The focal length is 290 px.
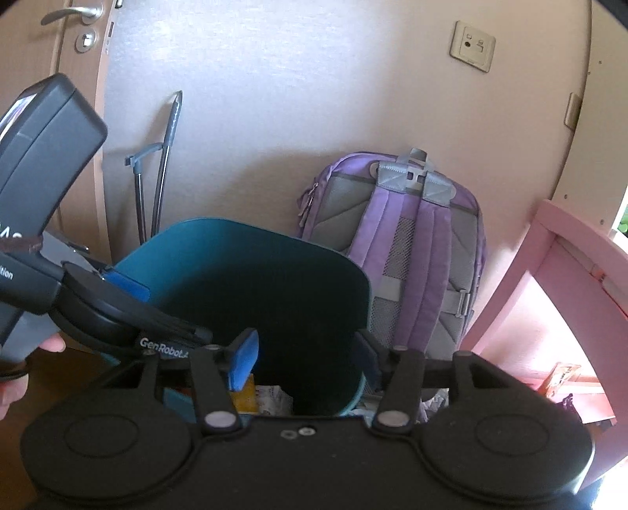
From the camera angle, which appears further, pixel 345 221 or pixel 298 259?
pixel 345 221

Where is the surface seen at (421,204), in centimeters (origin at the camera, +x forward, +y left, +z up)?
(43.3, -18.1, 10.1)

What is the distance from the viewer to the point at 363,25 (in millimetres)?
368

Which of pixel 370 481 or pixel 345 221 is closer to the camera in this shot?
pixel 370 481

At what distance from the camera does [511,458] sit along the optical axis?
0.120 ft

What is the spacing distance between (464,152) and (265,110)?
382mm

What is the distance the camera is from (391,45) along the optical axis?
1.253 ft

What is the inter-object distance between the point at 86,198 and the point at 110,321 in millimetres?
589

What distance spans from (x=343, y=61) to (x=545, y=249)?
53.2cm

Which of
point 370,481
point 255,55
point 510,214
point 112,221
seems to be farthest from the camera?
point 112,221

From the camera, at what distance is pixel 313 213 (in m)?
0.466

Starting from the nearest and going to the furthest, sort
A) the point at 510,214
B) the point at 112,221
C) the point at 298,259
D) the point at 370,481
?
the point at 370,481 → the point at 298,259 → the point at 510,214 → the point at 112,221

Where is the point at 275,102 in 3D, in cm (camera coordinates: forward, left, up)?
(46.6, 6.1, 30.1)

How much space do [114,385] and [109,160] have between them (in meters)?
0.710

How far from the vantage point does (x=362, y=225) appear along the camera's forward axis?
0.417 metres

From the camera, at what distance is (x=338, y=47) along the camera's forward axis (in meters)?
0.398

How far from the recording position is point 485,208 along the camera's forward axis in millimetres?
508

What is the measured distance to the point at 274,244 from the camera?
33.1 centimetres

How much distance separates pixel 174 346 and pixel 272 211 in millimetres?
477

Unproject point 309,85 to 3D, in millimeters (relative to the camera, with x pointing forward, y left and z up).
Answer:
(442, -1, 325)

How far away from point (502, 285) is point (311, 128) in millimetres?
523

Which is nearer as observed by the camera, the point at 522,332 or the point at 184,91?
the point at 184,91

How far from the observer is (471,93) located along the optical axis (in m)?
0.399
